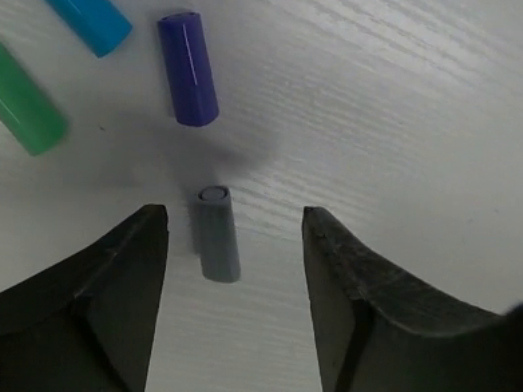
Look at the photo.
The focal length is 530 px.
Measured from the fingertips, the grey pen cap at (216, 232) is 20 mm away.
